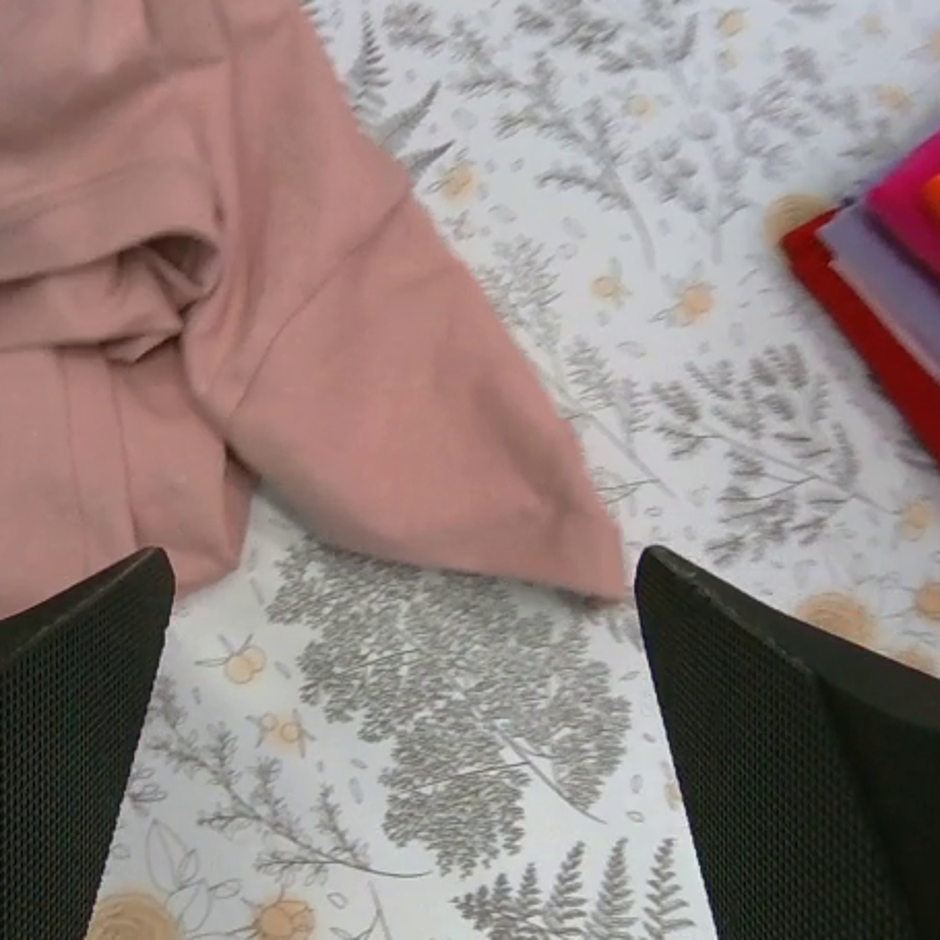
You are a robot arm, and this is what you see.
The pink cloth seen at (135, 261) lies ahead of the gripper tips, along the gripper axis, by 14.7 centimetres.
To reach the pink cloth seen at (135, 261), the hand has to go left.
